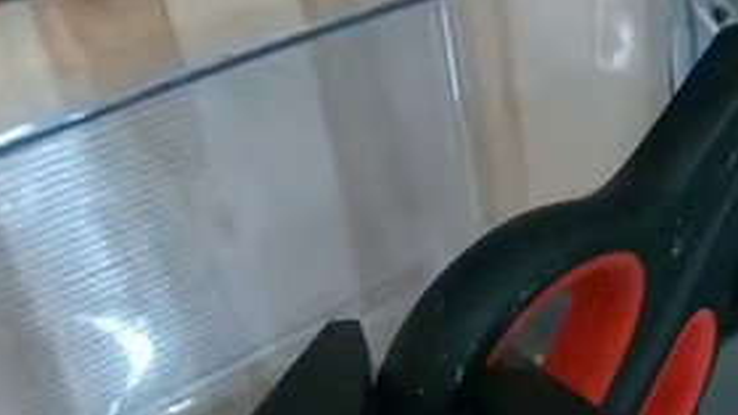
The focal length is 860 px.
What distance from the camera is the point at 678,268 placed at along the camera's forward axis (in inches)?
4.58

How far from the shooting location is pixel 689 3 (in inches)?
15.50

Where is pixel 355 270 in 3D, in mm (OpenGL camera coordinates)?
(-6, -25, -335)

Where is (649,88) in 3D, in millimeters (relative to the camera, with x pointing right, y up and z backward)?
(127, 54, -396)

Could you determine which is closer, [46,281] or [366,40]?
[46,281]

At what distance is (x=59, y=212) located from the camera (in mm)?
264

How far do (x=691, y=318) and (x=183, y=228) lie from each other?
0.650 feet

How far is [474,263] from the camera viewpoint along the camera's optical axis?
0.310 feet

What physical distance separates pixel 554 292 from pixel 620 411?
0.030m

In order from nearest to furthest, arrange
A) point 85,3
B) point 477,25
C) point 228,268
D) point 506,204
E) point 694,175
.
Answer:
point 694,175, point 85,3, point 228,268, point 477,25, point 506,204

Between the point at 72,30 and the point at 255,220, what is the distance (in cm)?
9.1

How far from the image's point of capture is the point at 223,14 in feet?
0.913

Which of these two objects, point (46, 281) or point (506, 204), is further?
point (506, 204)

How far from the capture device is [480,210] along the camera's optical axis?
1.187ft

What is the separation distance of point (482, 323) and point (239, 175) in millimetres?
214

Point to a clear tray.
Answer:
[133,249]

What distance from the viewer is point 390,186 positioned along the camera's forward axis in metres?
0.333

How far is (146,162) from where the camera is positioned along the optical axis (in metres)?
0.275
